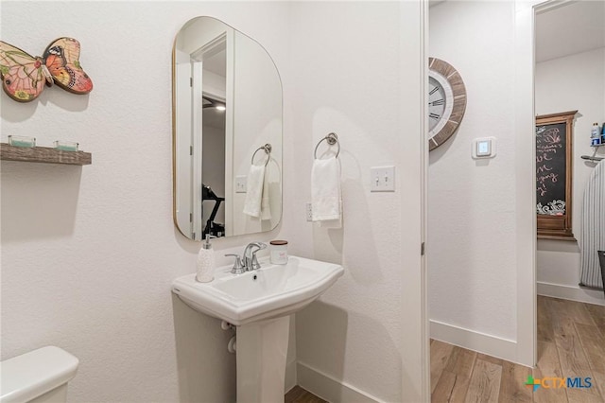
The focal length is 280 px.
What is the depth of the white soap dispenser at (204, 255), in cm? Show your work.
Edges: (208, 233), (204, 283)
Real size ≈ 20.4 cm
Apparent size = √((208 − 204)² + (283 − 233)²) = 50 px
Depth = focal length × real size ÷ apparent size = 280 × 20.4 ÷ 50 = 114.2 cm
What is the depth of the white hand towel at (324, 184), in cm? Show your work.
Edges: (326, 157), (326, 221)
Real size ≈ 32.4 cm
Apparent size = 221 − 157 = 64 px
Depth = focal length × real size ÷ apparent size = 280 × 32.4 ÷ 64 = 141.8 cm
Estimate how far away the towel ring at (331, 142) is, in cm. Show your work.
Edges: (335, 133), (335, 157)
Real size ≈ 12.9 cm
Apparent size = 157 − 133 = 24 px
Depth = focal length × real size ÷ apparent size = 280 × 12.9 ÷ 24 = 150.5 cm
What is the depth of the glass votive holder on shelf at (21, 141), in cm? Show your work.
Edges: (7, 140), (35, 142)
Real size ≈ 7.5 cm
Apparent size = √((35 − 7)² + (142 − 140)²) = 28 px
Depth = focal length × real size ÷ apparent size = 280 × 7.5 ÷ 28 = 75.0 cm
